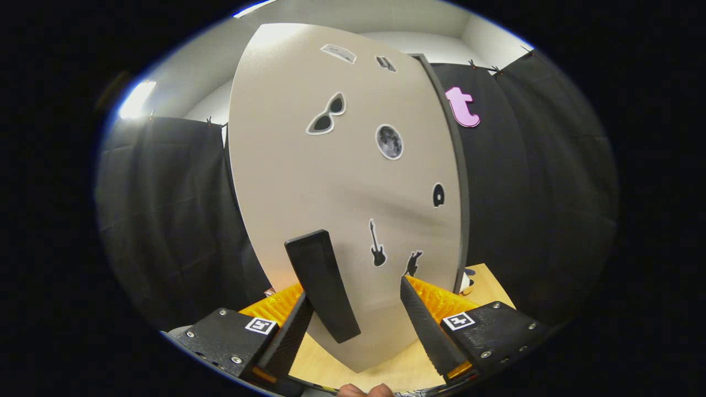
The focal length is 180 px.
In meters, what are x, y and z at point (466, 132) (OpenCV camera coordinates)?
(0.514, -0.400, 0.682)

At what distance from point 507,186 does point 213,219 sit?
1672 millimetres

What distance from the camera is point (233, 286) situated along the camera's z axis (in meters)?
0.847

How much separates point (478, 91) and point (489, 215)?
76.1cm

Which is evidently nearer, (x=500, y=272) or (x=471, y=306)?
(x=471, y=306)

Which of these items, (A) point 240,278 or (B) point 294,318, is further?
(A) point 240,278

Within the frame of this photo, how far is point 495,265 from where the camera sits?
73.8 centimetres

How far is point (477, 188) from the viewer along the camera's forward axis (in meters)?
0.723

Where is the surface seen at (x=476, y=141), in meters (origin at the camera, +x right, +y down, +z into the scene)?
(0.565, -0.349, 0.676)

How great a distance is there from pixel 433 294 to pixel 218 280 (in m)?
1.232

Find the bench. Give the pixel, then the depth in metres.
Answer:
(490,286), 0.537 metres

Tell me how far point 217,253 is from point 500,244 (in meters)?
1.624

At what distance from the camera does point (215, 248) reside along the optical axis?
0.819 metres

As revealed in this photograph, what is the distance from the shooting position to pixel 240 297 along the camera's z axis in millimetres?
852

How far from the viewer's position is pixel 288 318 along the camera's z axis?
0.081 m

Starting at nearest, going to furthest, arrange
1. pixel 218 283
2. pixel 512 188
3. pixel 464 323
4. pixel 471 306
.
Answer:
1. pixel 464 323
2. pixel 471 306
3. pixel 512 188
4. pixel 218 283

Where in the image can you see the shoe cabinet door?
[342, 181]

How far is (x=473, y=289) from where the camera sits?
0.572m

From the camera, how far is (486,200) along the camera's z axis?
28.18 inches
